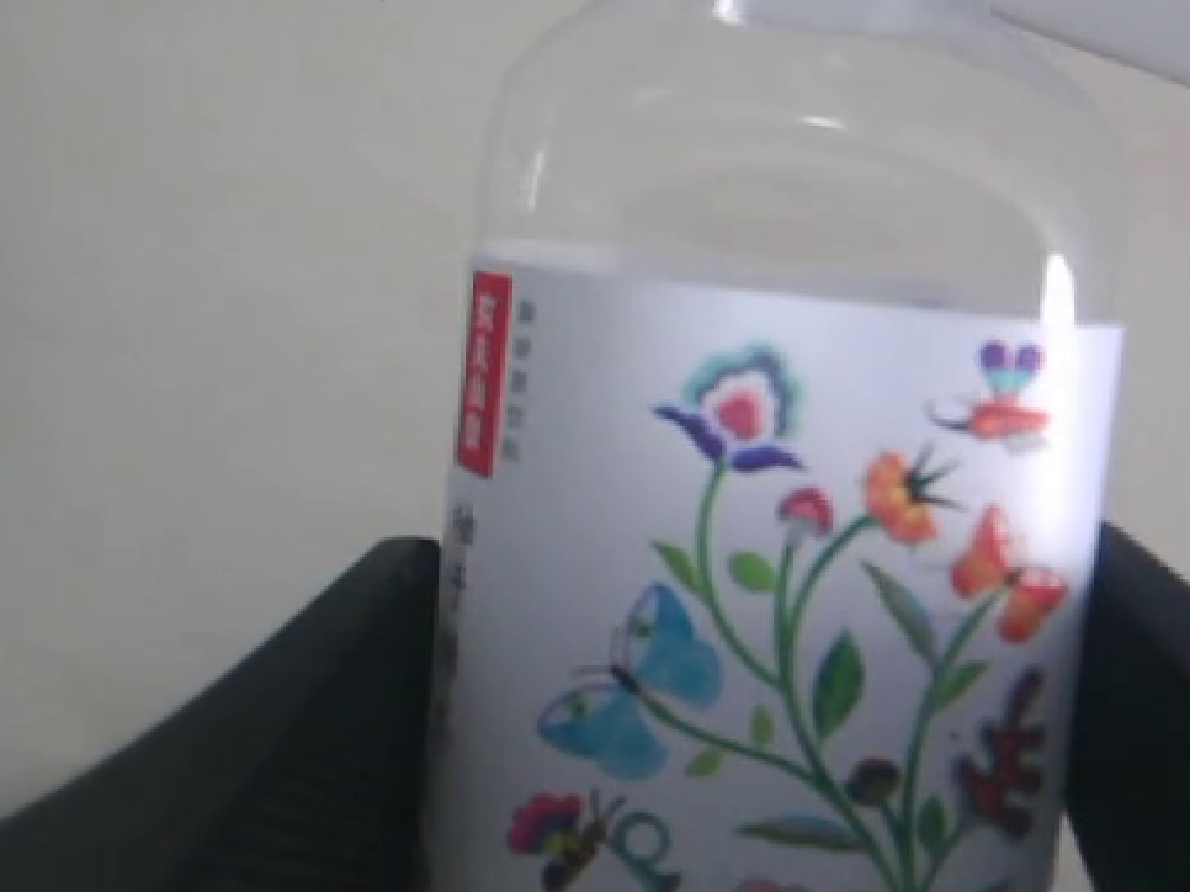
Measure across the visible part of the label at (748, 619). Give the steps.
Real span ≈ 5.1 cm
Opposite edges: (446, 589), (1076, 653)
Span in the image = √((1076 - 446)² + (653 - 589)²) = 633 px
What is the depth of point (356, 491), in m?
0.36
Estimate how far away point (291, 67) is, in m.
0.39
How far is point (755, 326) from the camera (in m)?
0.09
